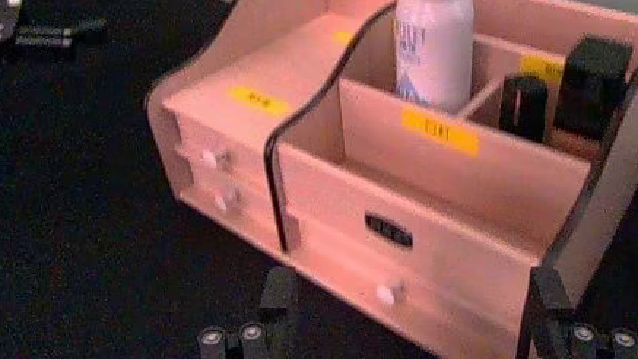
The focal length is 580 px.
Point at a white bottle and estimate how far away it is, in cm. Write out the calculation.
Pixel: (434, 32)
Opposite edges: (396, 19), (472, 23)
Size in pixels = √((472 - 396)² + (23 - 19)²) = 76 px
Real size ≈ 4.2 cm
Distance = focal length × real size / size in pixels = 580 × 4.2 / 76 = 32.1 cm
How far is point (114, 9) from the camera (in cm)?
73.9
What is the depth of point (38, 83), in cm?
58.4
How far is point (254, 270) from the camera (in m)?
0.368
